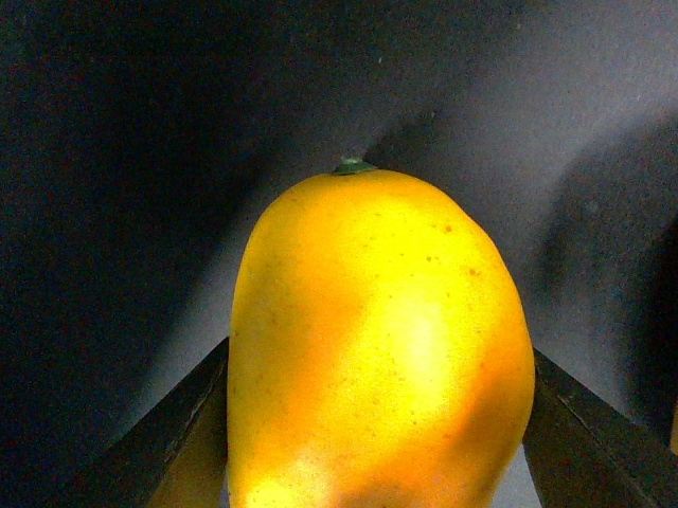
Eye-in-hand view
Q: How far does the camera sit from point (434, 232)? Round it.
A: 3 inches
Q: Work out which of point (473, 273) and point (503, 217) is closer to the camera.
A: point (473, 273)
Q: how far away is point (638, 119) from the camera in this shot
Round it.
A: 4 inches
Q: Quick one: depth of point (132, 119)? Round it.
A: 5 inches
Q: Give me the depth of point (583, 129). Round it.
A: 4 inches
